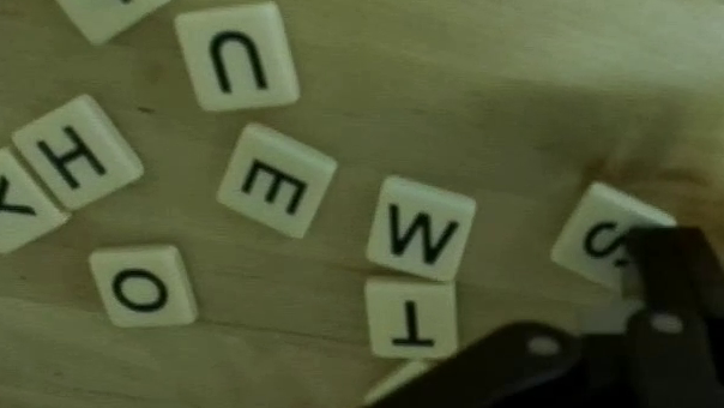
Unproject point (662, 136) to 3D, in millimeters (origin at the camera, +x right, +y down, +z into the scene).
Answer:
(54, -12, 153)

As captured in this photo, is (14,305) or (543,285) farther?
(14,305)

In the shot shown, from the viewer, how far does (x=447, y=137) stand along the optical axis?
0.163 m

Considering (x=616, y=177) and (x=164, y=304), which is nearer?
(x=616, y=177)

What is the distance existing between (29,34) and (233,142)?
40mm

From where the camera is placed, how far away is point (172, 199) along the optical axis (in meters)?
0.182

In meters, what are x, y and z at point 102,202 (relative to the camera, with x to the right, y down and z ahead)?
(-0.051, 0.000, 0.185)

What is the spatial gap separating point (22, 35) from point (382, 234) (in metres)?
0.075

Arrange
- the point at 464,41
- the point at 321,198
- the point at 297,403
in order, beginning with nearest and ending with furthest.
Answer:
the point at 464,41 < the point at 321,198 < the point at 297,403

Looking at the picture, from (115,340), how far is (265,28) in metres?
0.084

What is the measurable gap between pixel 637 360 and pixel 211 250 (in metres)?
0.100

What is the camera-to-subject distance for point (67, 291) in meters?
0.198

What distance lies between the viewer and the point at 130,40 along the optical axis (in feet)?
0.548

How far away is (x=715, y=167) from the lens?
15.4 cm

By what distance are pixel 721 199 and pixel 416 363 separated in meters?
0.072

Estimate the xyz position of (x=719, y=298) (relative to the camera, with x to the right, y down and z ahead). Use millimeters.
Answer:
(56, 15, 131)

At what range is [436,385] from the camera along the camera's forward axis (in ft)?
0.364

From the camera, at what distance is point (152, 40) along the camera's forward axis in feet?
0.545

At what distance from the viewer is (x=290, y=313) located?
190 millimetres

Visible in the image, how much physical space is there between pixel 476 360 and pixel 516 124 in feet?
0.186

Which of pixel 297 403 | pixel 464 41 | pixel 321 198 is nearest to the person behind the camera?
pixel 464 41

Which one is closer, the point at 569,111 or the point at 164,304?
the point at 569,111

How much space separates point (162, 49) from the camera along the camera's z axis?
0.547ft
